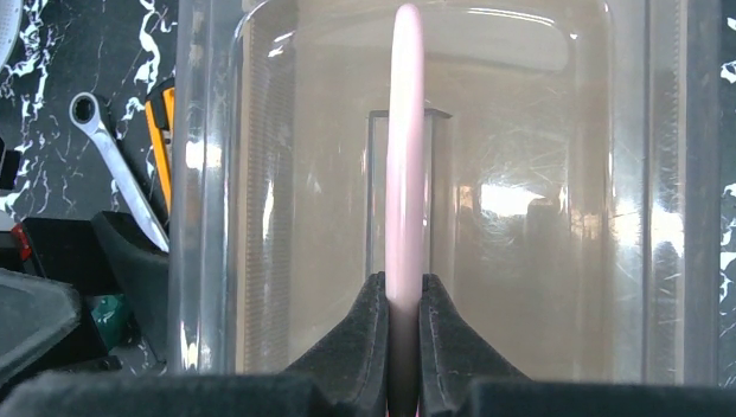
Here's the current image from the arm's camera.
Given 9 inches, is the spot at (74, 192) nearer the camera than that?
no
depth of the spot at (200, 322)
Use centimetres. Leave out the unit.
30.8
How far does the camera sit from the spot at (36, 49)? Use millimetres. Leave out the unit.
514
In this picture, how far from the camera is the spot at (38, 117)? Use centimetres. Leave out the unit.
51.0
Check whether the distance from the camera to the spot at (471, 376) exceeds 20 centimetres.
no
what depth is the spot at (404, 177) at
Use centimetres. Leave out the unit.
11.7
